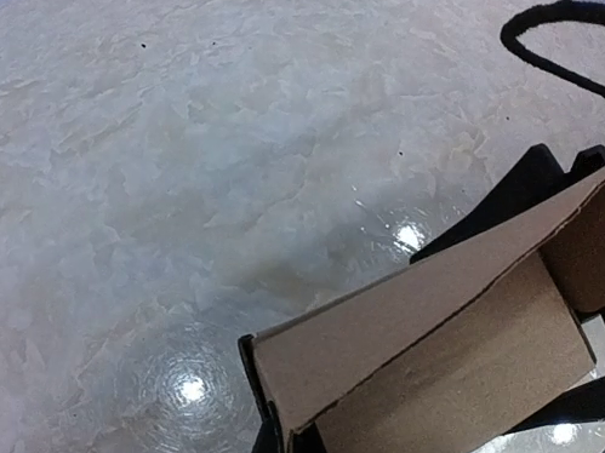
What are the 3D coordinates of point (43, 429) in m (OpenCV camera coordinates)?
(-0.141, 0.113, 0.187)

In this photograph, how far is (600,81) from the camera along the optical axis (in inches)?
14.06

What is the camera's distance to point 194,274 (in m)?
0.238

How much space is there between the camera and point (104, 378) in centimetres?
20.5

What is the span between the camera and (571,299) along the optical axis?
124 millimetres

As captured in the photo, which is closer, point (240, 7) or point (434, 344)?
point (434, 344)

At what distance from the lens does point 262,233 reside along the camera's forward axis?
0.831 ft

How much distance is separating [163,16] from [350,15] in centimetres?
17.9

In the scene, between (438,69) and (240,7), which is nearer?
(438,69)

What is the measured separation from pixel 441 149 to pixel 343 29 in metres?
0.150

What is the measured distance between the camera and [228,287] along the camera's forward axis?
23.5 centimetres

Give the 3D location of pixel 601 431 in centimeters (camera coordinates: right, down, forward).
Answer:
(18.5, 12.6, 19.7)

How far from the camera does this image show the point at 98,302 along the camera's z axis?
8.89 inches

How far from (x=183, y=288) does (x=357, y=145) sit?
149 millimetres

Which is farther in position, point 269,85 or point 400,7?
point 400,7

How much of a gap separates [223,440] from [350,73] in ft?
0.904

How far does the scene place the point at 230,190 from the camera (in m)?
0.266

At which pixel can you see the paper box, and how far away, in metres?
[439, 367], 0.120 metres
